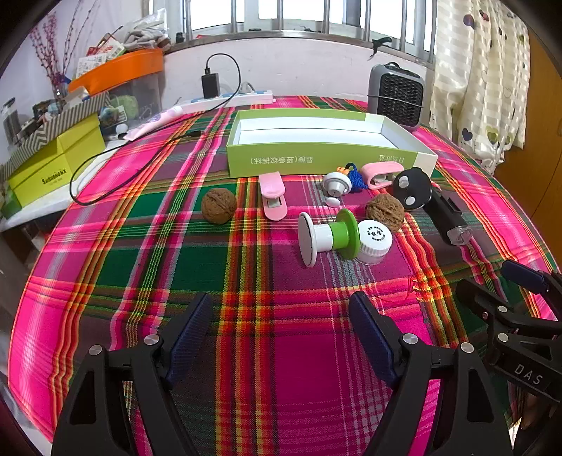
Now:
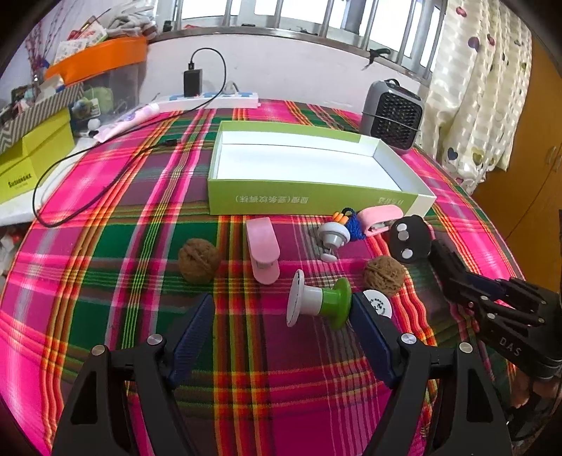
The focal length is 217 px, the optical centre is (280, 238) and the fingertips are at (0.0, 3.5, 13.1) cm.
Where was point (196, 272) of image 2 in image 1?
[216, 210]
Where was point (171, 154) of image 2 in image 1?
[197, 142]
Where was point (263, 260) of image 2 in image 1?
[270, 193]
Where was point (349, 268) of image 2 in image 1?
[353, 211]
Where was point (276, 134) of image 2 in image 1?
[288, 118]
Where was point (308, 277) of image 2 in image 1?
[315, 217]
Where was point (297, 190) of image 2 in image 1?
[303, 151]
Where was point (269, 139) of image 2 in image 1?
[283, 122]
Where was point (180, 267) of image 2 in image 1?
[202, 210]
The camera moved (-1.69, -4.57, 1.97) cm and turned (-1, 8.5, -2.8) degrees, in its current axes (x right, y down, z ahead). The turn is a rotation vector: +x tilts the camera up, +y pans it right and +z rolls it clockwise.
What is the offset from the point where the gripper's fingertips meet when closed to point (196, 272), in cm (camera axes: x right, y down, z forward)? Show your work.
Same point in image 1: (216, 210)
Lens distortion: small
Corrected for the turn = (216, 210) rotated by (1, -8.5, 2.8) degrees = (181, 200)
Disparity in y = 200 - 272 = -72 px
Pixels from centre = 200 - 238 = -38 px
Depth = (focal length * move down - pixels from centre * move ahead) / disparity = (217 * (-4.57) - (-38) * 1.97) / (-72) = (-991.69 - (-74.86)) / (-72) = -916.83 / (-72) = 12.7 cm
Right of the camera ≈ -5.2 cm
Down from the camera ≈ 2.1 cm
Offset = (right, down, depth) - fingertips = (-5.2, 2.1, 12.7) - (0.0, 3.5, 13.1) = (-5.2, -1.4, -0.4) cm
Would the fingertips close on that exact spot? no
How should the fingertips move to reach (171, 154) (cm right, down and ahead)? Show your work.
Same point in image 1: (197, 142)
Lens distortion: too large to triangulate
Depth by eye ≈ 23.9 cm
Right of the camera ≈ -14.1 cm
Down from the camera ≈ -10.9 cm
Offset = (right, down, depth) - fingertips = (-14.1, -10.9, 23.9) - (0.0, 3.5, 13.1) = (-14.1, -14.4, 10.8) cm
Would the fingertips close on that exact spot? no
